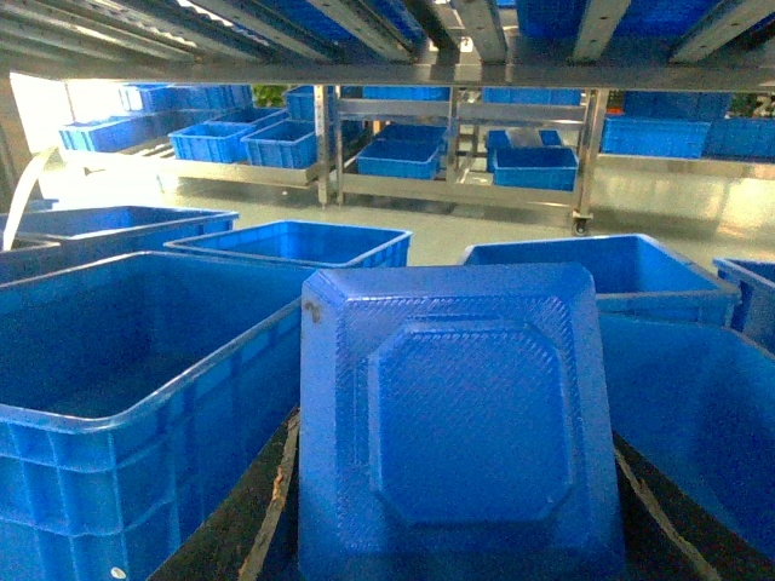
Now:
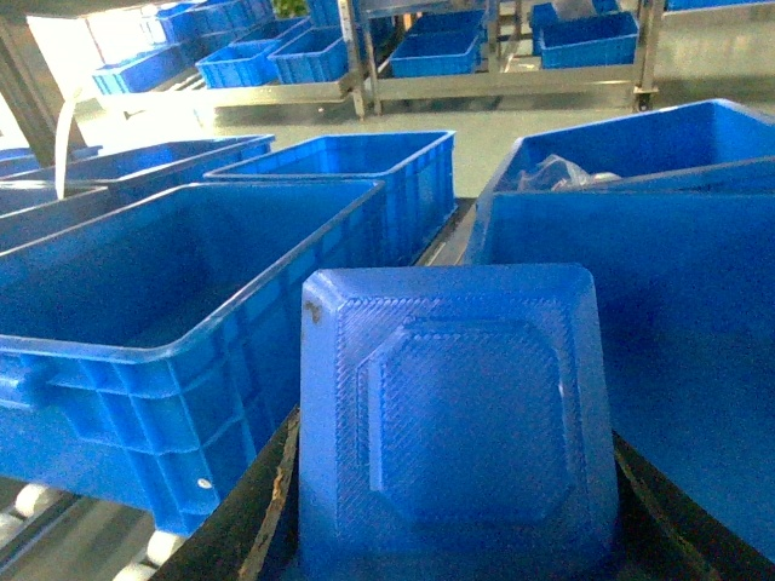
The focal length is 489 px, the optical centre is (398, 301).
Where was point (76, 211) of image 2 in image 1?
[24, 264]
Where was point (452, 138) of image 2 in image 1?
[409, 238]
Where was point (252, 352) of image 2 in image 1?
[194, 431]
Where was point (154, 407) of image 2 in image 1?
[81, 482]
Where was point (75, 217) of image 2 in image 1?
[22, 271]
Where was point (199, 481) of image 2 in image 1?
[112, 570]
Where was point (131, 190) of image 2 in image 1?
[85, 250]
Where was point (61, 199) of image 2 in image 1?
[8, 250]
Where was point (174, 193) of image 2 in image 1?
[131, 258]
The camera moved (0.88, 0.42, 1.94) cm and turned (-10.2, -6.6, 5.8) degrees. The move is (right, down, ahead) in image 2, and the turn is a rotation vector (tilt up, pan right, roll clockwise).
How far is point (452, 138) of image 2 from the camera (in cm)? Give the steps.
In image 1: (409, 238)
Lens distortion: small
Corrected for the turn = (409, 238) rotated by (10.2, 6.6, -5.8) degrees = (456, 142)
Disparity in x = 456 - 452 = 4 px, too small to triangulate
Depth by eye: about 100.1 cm
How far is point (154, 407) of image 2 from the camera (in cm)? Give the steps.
In image 1: (81, 482)
Lens distortion: small
Corrected for the turn = (81, 482) rotated by (10.2, 6.6, -5.8) degrees = (182, 405)
Disparity in x = 182 - 154 = 28 px
Pixels from centre = 182 - 398 = -216 px
Depth = (focal length * move right - pixels from centre * move ahead) / disparity = (489 * 0.88 - (-216) * 1.94) / 28 = (430.32 - (-419.04)) / 28 = 849.36 / 28 = 30.3 cm
